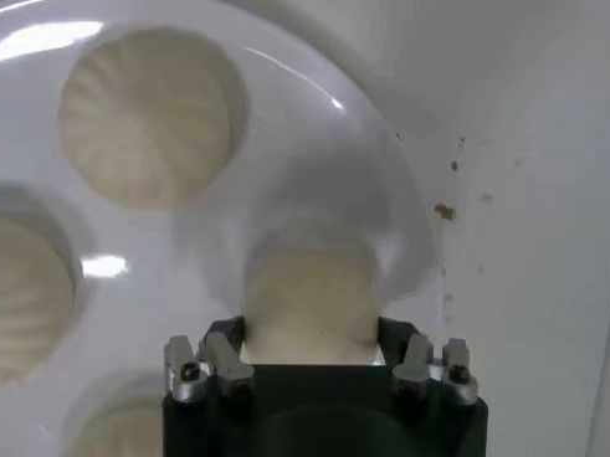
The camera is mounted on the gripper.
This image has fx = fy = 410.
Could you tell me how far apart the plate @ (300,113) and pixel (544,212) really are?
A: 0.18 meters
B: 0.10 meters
A: 0.18 meters
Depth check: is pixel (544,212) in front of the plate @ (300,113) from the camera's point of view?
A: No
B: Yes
A: No
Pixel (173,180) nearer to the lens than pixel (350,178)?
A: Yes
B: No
A: Yes
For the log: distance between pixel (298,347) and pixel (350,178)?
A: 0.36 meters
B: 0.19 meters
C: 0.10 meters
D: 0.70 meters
C: 0.10 meters
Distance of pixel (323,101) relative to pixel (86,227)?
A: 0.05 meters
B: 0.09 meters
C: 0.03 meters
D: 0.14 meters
D: 0.14 meters
